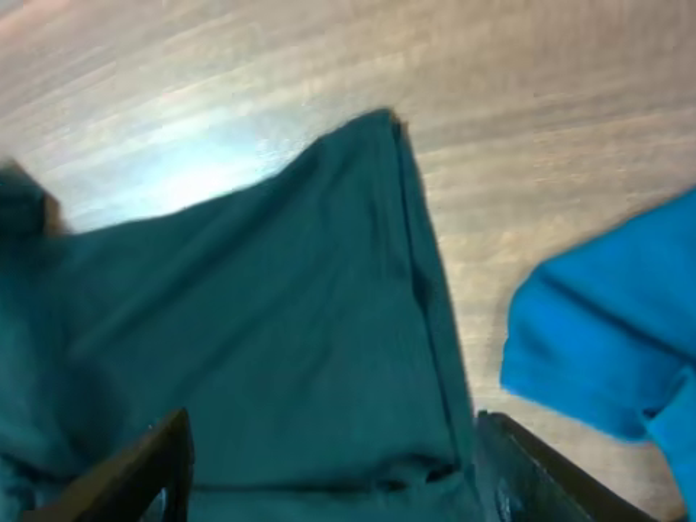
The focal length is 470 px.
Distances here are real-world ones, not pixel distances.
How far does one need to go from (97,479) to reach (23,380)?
1.580ft

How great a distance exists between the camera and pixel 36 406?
439 mm

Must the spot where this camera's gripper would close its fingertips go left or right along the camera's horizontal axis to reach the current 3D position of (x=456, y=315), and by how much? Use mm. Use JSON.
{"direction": "right", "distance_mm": 65}

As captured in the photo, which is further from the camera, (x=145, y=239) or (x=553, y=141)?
(x=145, y=239)

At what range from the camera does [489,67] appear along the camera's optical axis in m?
0.273

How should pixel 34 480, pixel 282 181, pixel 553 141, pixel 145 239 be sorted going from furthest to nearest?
1. pixel 34 480
2. pixel 145 239
3. pixel 282 181
4. pixel 553 141

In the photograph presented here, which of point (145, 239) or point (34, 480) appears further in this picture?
point (34, 480)

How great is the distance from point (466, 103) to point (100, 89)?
320 mm

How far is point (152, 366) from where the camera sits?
1.249ft

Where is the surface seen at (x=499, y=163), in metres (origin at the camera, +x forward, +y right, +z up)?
(0.271, 0.087, 0.056)

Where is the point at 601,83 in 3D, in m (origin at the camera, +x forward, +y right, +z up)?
(0.249, 0.135, 0.095)

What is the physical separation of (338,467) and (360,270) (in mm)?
132

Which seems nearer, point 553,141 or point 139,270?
point 553,141

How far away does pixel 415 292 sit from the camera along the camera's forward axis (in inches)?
11.46

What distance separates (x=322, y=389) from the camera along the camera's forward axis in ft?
1.041

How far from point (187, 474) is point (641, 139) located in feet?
0.850

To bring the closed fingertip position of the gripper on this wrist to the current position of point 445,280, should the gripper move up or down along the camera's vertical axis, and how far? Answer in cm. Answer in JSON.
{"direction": "up", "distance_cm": 2.3}

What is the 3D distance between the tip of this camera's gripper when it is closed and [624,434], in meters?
0.199

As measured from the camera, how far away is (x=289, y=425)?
328mm

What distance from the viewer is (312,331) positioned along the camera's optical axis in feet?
1.053

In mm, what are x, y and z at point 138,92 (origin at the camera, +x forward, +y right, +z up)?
(388, -175, 141)

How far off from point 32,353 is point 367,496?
349 millimetres

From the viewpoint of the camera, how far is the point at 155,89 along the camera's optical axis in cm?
38.1

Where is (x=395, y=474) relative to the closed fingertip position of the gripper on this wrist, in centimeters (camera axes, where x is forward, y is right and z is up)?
(20.1, 3.1, -10.0)

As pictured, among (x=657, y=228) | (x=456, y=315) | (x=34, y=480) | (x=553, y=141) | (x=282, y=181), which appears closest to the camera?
(x=657, y=228)

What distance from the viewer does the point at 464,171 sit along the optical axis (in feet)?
0.917

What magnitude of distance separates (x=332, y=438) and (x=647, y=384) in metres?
0.187
